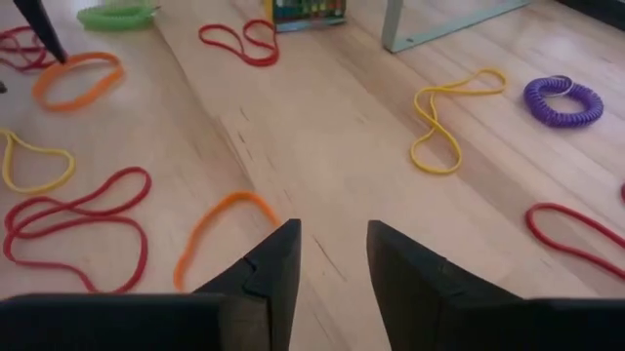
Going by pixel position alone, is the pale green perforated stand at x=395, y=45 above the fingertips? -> Yes.
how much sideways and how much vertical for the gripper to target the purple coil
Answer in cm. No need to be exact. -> 18 cm right, then 4 cm up.
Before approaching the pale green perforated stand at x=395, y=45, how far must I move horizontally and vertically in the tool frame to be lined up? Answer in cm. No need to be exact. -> 6 cm right, then 7 cm up.
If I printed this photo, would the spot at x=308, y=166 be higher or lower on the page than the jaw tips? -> Higher.
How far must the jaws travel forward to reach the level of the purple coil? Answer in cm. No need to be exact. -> 15 cm.
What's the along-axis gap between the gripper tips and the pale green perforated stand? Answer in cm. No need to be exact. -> 20 cm.
